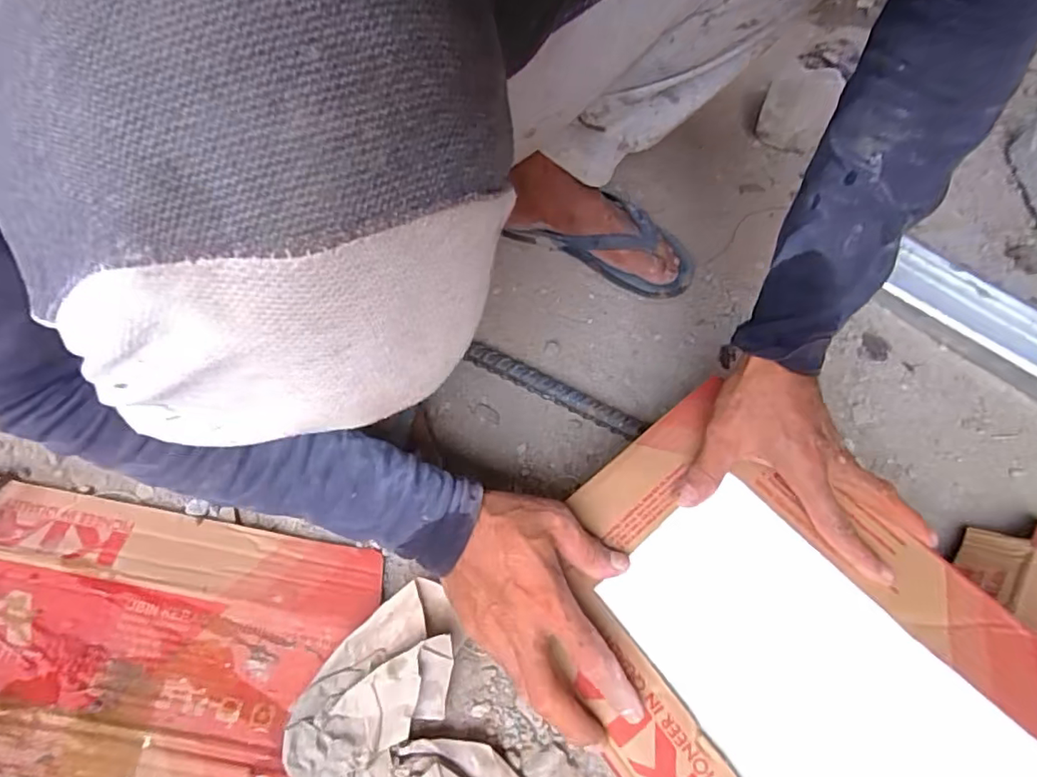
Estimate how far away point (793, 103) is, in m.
0.763
